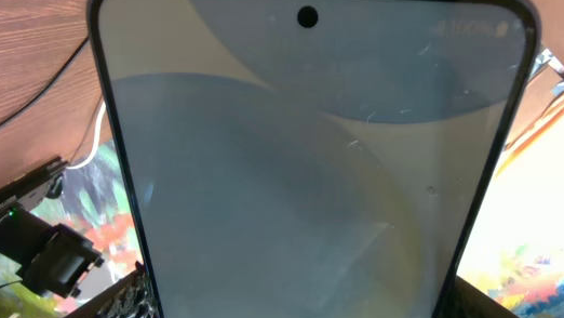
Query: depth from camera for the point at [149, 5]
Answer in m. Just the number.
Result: 0.06
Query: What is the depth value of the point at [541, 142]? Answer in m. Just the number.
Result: 0.89
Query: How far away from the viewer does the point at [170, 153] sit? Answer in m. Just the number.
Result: 0.08
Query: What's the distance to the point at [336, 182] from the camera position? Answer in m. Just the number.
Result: 0.07
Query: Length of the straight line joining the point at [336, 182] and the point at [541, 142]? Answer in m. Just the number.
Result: 1.06
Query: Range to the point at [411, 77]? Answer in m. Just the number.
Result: 0.06
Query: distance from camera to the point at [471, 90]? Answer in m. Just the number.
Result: 0.06
